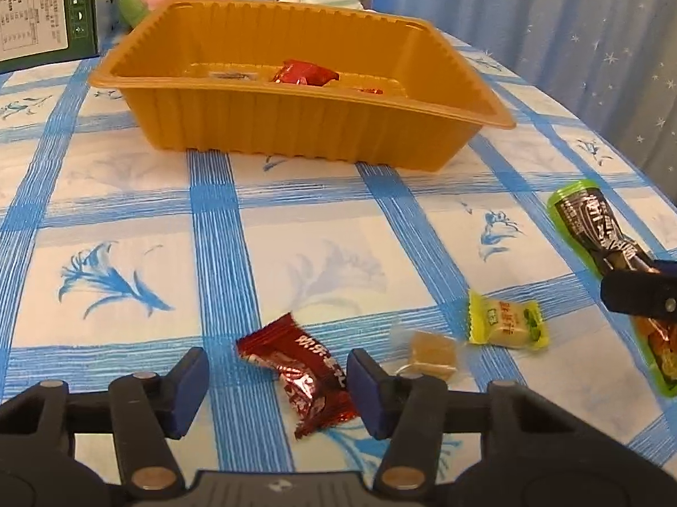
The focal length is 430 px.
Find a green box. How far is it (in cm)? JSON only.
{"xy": [48, 12], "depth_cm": 37.3}
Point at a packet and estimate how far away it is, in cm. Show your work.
Location: (282, 346)
Opposite edges: (265, 326), (334, 425)
Span in pixels = √((334 - 265)² + (425 - 326)²) = 121 px
True span ≈ 4.9 cm
Depth = focal length × true span / span in pixels = 430 × 4.9 / 121 = 17.4 cm
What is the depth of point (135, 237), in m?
0.23
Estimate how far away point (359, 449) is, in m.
0.15
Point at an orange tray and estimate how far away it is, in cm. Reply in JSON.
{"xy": [199, 102], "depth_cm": 24.4}
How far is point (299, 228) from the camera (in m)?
0.24
